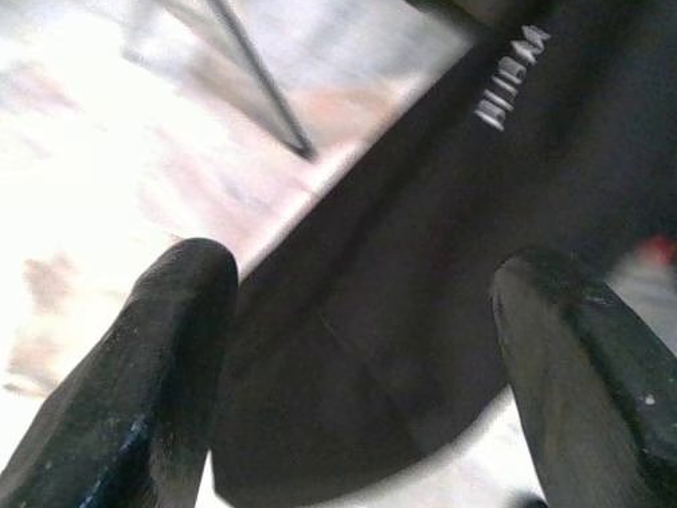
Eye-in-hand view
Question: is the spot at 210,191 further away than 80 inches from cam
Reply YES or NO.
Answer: NO

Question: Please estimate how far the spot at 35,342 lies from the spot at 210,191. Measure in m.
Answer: 0.349 meters

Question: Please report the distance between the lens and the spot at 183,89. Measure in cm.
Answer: 95.5 centimeters

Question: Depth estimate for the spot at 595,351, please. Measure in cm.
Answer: 6.8 centimeters

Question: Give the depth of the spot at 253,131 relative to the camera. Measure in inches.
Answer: 37.1 inches

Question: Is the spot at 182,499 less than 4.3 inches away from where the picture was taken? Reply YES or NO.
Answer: YES

